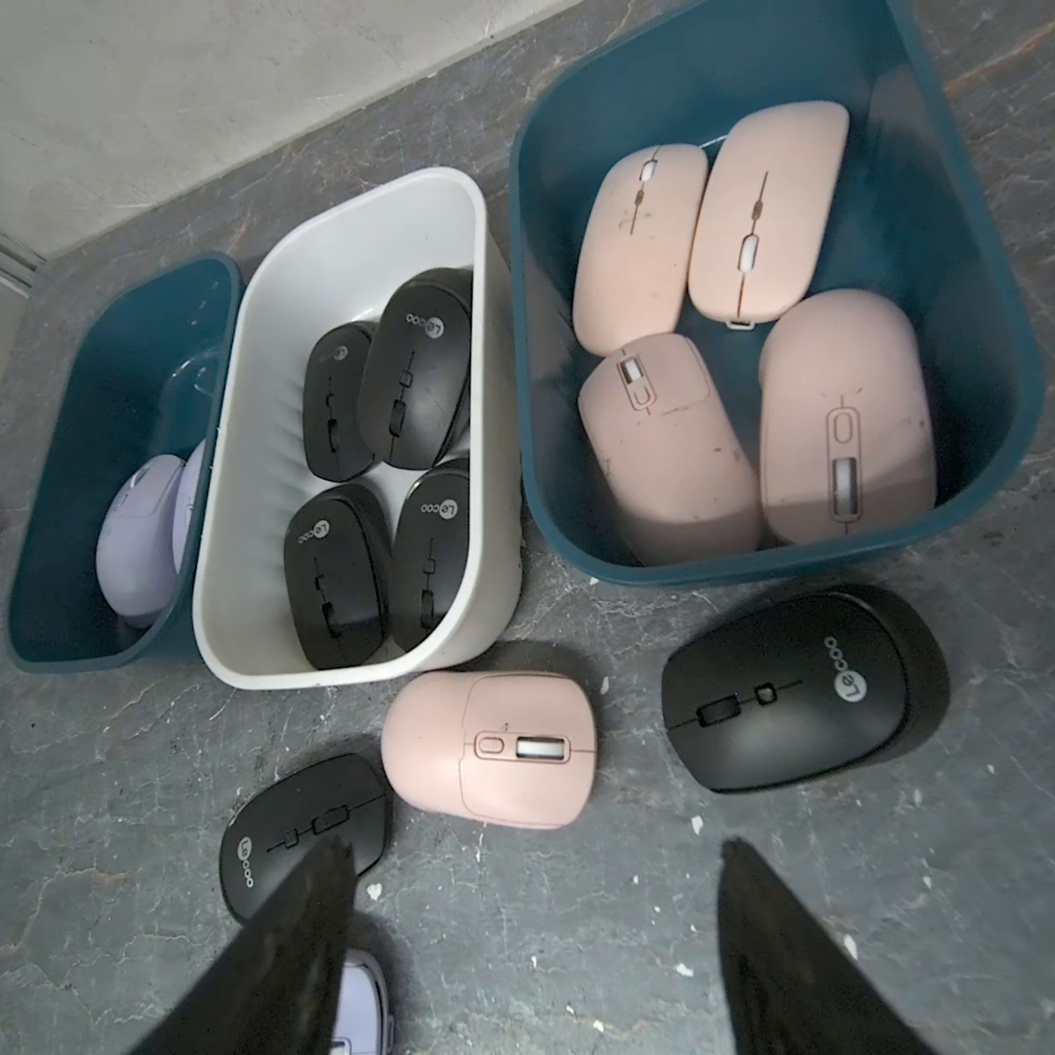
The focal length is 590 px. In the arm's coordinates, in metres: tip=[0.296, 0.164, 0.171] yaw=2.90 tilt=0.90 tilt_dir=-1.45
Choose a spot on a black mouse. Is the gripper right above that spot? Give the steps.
Black mouse: at (803, 691)
Going straight down, the gripper lands at: (708, 809)
Offset right in the picture ≈ 0.040 m
Offset up in the picture ≈ 0.038 m
Picture right, in the arm's axes = (cos(yaw), sin(yaw)) = (cos(2.90), sin(2.90)) = (-0.971, 0.239)
Picture up, in the arm's axes = (-sin(yaw), cos(yaw)) = (-0.239, -0.971)
Move = offset right * picture right + offset up * picture up = 0.040 * (-0.971, 0.239) + 0.038 * (-0.239, -0.971) = (-0.048, -0.027) m
Target = tip + move = (0.296, 0.164) + (-0.048, -0.027) = (0.248, 0.137) m
Distance to move = sqrt((-0.048)^2 + (-0.027)^2) = 0.055 m
Lined up (within 0.02 m)? 0.055 >= 0.02, so no
